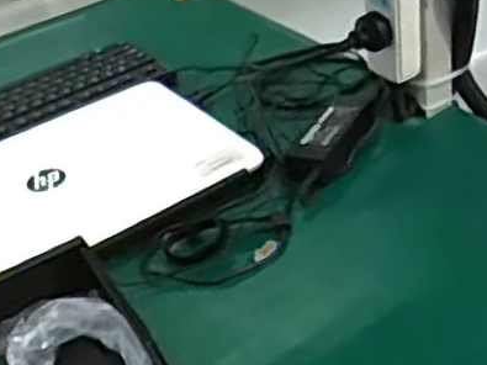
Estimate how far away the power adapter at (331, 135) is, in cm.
86.0
